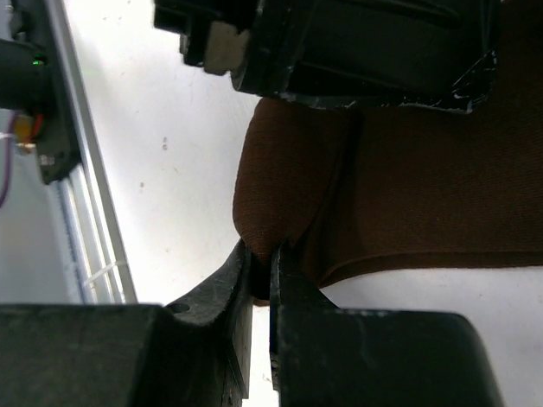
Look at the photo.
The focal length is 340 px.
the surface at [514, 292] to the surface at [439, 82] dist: 8.1 cm.
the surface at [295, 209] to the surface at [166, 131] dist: 14.0 cm.
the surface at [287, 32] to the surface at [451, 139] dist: 9.3 cm.
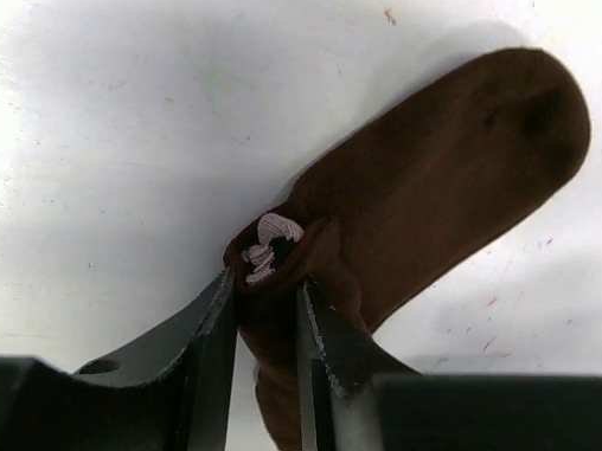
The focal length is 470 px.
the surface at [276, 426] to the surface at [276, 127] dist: 11.8 cm.
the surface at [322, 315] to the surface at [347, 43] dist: 9.1 cm.
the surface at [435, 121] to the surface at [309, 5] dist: 5.7 cm.
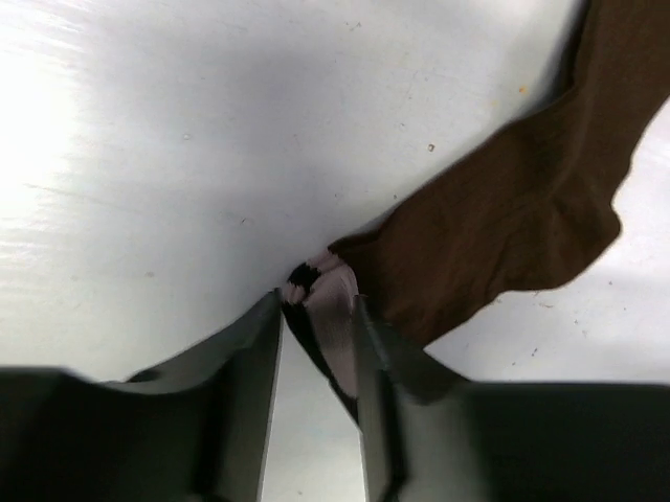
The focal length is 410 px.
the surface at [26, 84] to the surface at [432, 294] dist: 15.9 cm.
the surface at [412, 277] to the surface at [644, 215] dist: 15.6 cm.
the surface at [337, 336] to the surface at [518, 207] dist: 9.8 cm.
